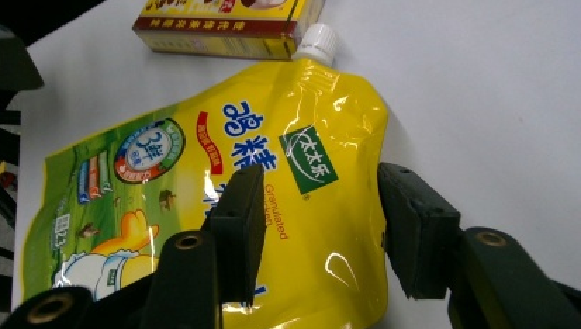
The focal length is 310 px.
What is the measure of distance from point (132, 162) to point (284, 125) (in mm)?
85

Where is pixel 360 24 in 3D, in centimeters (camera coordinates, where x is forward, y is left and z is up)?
(18.5, -4.3, 8.5)

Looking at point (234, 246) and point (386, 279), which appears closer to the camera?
point (234, 246)

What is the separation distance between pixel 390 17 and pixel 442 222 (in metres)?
0.153

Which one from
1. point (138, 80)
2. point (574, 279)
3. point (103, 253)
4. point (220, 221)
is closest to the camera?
point (220, 221)

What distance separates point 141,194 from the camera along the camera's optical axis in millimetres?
156

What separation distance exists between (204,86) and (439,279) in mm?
177

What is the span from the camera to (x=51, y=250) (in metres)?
0.155

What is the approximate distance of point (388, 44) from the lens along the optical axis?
0.174m

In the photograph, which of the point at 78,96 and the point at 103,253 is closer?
the point at 103,253

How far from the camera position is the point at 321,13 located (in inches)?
7.79

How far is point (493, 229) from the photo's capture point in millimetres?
68

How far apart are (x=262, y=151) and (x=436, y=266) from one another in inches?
4.00

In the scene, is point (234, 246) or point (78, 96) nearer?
point (234, 246)

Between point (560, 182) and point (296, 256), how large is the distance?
114 millimetres

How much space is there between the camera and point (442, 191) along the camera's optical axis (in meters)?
0.135

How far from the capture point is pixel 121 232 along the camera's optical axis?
149mm

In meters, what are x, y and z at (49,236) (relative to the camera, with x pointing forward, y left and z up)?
(0.159, 0.125, -0.038)

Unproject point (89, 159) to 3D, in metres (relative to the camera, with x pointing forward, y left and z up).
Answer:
(0.178, 0.117, 0.003)

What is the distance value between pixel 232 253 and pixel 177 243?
0.013 metres

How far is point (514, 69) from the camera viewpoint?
14.8 centimetres

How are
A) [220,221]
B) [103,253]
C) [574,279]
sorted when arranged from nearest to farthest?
[220,221]
[574,279]
[103,253]

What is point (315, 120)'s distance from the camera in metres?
0.154
